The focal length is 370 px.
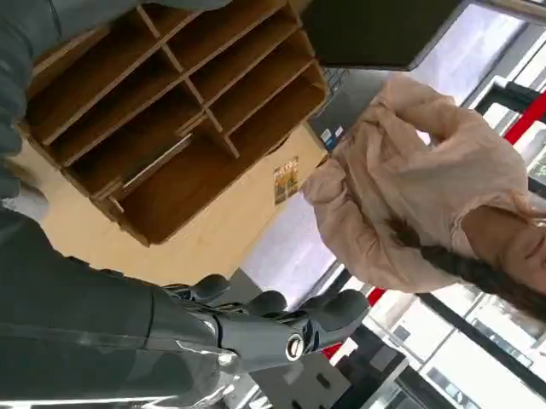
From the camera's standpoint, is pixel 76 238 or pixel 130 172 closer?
pixel 130 172

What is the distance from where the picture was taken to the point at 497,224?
0.758 m

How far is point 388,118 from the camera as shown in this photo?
3.017 ft

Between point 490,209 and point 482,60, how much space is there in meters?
2.744

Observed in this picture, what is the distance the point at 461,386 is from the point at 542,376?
2.082ft

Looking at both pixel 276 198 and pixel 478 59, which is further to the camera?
pixel 478 59

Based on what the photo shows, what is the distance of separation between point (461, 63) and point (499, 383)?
8.646 feet

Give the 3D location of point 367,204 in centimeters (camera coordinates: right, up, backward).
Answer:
(24.0, -0.1, -94.9)

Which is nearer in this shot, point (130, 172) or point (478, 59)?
point (130, 172)

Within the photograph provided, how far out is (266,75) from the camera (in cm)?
30.8

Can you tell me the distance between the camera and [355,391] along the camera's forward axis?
1.033 metres

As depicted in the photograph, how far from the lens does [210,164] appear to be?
0.316m

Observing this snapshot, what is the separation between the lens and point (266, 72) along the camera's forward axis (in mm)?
309

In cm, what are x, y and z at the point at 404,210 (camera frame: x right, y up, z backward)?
(31.5, -1.5, -88.9)

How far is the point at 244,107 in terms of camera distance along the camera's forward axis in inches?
11.81

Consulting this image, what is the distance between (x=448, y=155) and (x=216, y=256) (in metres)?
0.574

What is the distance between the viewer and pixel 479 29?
256.9 centimetres

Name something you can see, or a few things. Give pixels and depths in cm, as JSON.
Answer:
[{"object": "wooden divider tray", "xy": [178, 112], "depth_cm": 28.2}]
